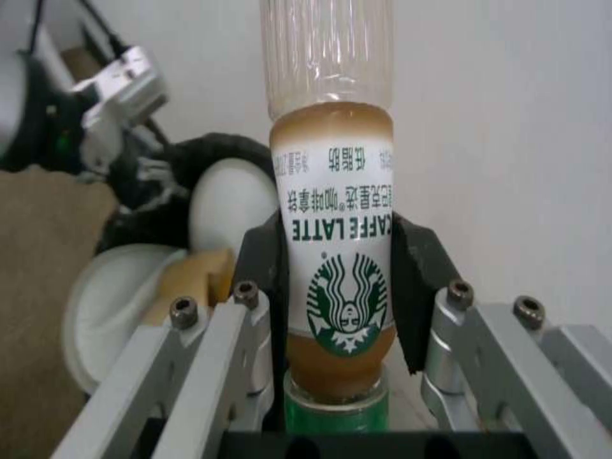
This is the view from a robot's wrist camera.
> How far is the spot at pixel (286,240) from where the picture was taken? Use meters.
0.111 meters
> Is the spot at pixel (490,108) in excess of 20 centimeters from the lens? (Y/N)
Y
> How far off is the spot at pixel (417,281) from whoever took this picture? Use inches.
3.6 inches
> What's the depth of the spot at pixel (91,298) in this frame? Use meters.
0.294 meters
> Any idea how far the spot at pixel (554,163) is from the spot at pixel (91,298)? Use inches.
16.8 inches
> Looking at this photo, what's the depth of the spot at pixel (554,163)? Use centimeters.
26.2 centimeters
